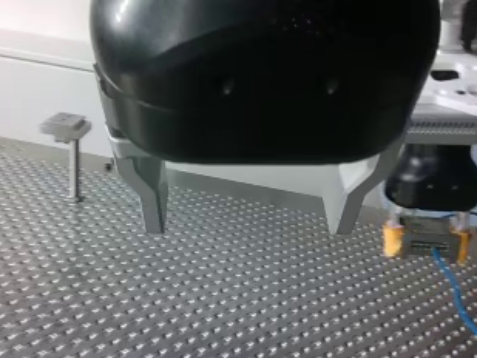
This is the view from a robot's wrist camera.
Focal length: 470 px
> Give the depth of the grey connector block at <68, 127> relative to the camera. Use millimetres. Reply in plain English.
The grey connector block at <68, 127> has a depth from the camera of 506 mm.
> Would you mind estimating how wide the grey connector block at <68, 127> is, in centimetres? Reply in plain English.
The grey connector block at <68, 127> is roughly 5.4 cm across.
